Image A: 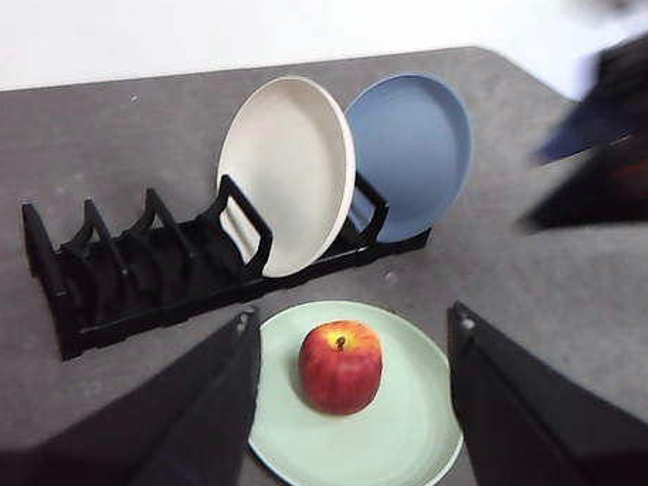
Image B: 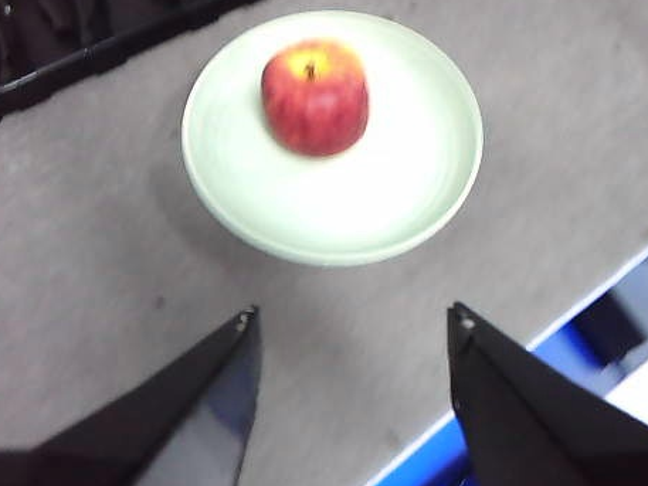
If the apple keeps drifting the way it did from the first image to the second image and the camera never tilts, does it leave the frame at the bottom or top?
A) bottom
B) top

B

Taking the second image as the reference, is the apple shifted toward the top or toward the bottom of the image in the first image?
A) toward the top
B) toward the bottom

B

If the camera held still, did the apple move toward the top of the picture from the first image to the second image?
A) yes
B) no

A

